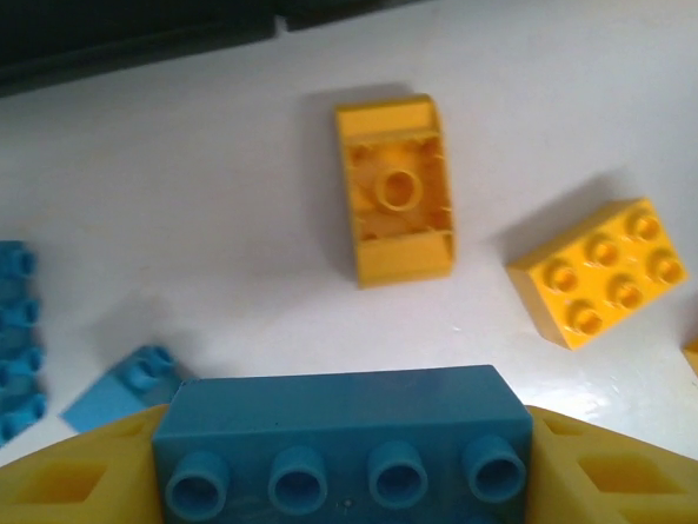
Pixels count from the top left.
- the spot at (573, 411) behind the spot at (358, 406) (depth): 9.1cm
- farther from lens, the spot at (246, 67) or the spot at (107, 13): the spot at (246, 67)
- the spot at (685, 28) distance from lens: 17.1cm
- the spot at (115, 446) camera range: 7.4cm
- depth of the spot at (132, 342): 15.9cm
